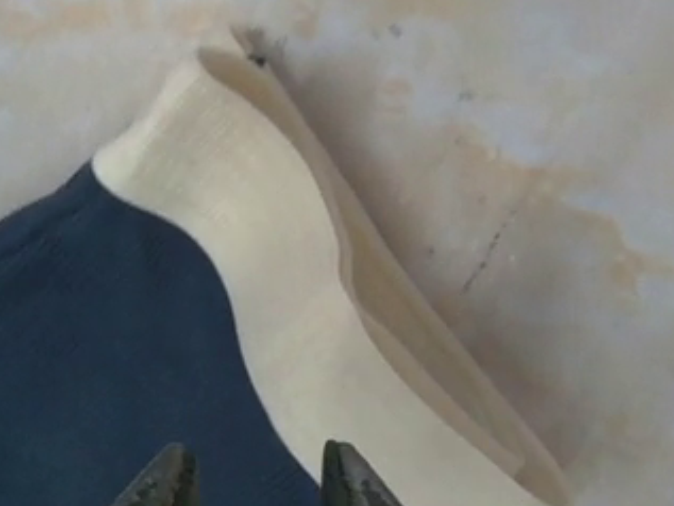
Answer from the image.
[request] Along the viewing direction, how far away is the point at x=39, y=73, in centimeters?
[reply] 24.9 cm
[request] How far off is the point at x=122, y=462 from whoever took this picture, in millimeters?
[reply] 247 mm
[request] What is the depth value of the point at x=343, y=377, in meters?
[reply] 0.196 m
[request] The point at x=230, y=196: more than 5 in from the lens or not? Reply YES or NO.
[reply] YES
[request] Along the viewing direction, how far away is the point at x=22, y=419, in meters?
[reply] 0.257 m
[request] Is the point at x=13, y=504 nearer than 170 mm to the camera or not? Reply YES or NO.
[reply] NO
